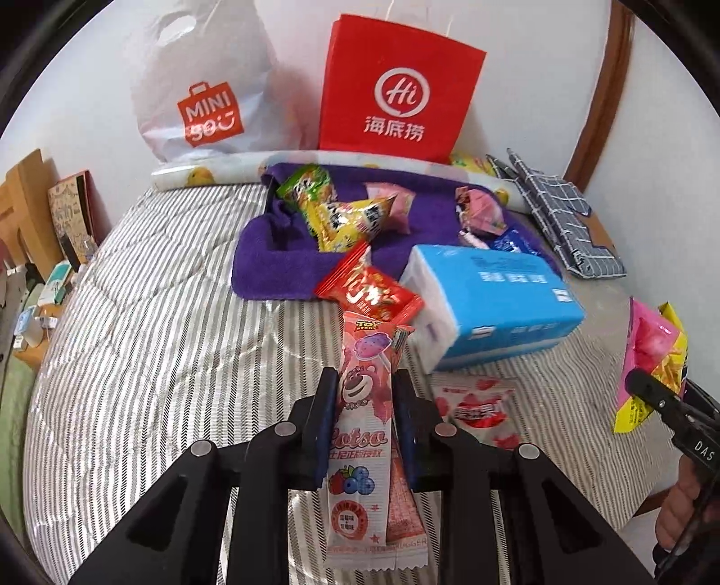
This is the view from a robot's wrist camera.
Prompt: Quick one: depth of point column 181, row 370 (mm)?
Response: Close to 160 mm.

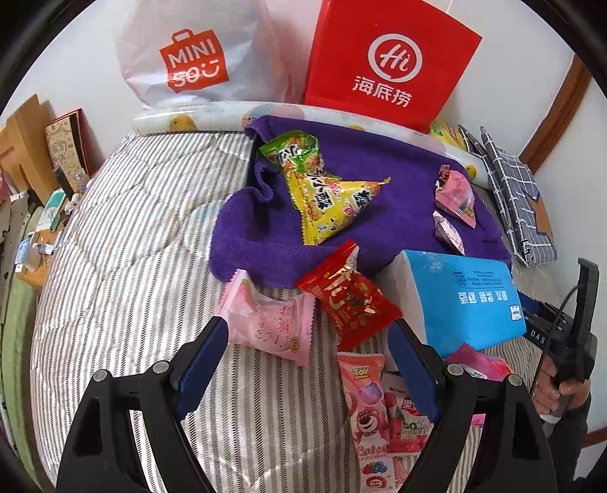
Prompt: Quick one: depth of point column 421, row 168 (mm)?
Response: Close to 322 mm.

